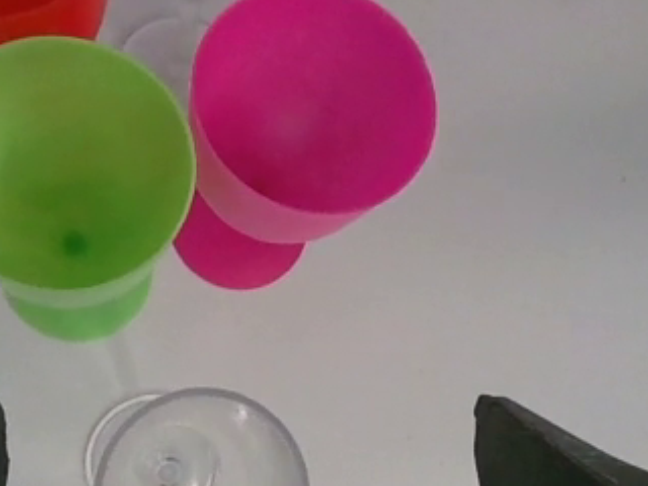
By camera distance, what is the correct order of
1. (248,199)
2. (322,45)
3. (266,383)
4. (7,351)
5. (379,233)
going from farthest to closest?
1. (379,233)
2. (266,383)
3. (7,351)
4. (322,45)
5. (248,199)

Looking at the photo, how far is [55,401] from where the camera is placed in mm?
379

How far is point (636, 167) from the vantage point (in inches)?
19.56

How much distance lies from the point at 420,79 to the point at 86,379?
0.729ft

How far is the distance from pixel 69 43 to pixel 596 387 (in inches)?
13.55

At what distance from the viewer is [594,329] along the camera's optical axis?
46.4 cm

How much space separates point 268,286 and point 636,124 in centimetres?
25.2

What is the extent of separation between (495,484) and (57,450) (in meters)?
0.29

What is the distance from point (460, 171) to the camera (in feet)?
1.53

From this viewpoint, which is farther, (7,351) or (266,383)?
(266,383)

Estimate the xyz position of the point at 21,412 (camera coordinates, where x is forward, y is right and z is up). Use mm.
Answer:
(373, -150, -84)

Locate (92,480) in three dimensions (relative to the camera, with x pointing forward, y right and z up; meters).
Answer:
(0.374, -0.115, -0.118)

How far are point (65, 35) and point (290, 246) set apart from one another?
0.18 metres

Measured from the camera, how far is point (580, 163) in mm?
488

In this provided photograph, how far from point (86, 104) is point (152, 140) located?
0.088 ft

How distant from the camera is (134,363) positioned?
0.39 metres

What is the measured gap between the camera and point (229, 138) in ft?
0.92

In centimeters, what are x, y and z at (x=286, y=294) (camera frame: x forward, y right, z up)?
(42.3, -2.1, -2.8)

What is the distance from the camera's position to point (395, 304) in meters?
0.44

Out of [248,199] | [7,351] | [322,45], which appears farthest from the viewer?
[7,351]

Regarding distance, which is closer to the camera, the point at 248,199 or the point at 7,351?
the point at 248,199

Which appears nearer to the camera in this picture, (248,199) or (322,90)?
(248,199)

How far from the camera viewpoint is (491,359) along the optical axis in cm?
44.4
